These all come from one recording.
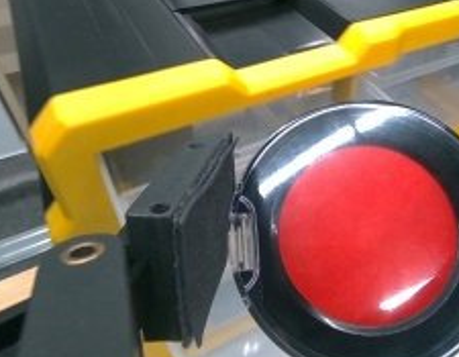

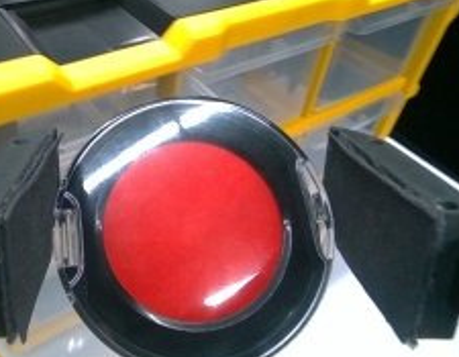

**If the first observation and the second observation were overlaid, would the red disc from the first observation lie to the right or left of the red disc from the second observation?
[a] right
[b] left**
a

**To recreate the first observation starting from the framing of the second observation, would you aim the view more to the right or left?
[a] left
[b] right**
a

